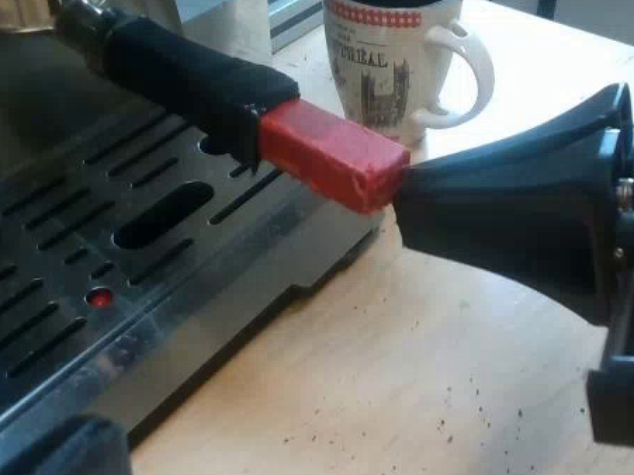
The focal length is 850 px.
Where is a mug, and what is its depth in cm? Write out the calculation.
Position in the image: (415, 44)
Endpoints: (330, 66), (459, 22)
Size in pixels = √((459 - 330)² + (66 - 22)²) = 136 px
True size ≈ 8.2 cm
Depth = focal length · true size / size in pixels = 850 · 8.2 / 136 = 51.2 cm
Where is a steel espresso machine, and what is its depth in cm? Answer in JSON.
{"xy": [108, 249], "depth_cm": 37.4}
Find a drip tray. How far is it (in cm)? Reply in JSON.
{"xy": [93, 277], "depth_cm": 36.5}
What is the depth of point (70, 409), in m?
0.32
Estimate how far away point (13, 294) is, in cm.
35.3
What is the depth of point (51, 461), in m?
0.10
